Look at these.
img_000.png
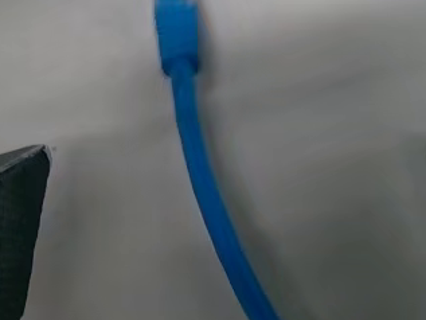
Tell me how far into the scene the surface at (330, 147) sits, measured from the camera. Roughly 110 mm from the viewpoint.
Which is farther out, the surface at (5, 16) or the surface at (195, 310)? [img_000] Looks like the surface at (5, 16).
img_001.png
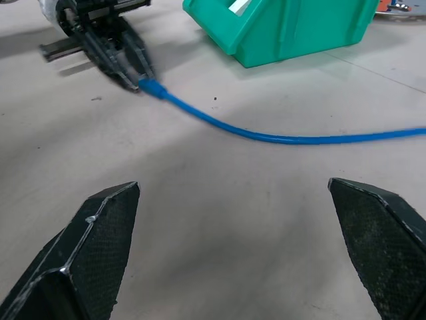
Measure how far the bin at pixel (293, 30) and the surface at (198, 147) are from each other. About 142 mm.
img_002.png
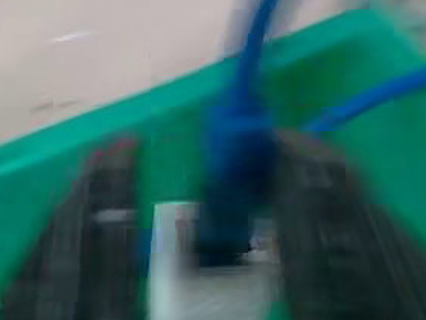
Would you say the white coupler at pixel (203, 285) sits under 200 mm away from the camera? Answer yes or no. Yes
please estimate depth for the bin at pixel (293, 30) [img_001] 224 mm or so.
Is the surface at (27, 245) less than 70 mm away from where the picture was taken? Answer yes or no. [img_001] No
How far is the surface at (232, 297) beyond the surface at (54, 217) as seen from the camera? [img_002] It's 23 mm deeper.
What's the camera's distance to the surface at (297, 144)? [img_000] I'd estimate 111 mm.
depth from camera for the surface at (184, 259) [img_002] About 98 mm from the camera.
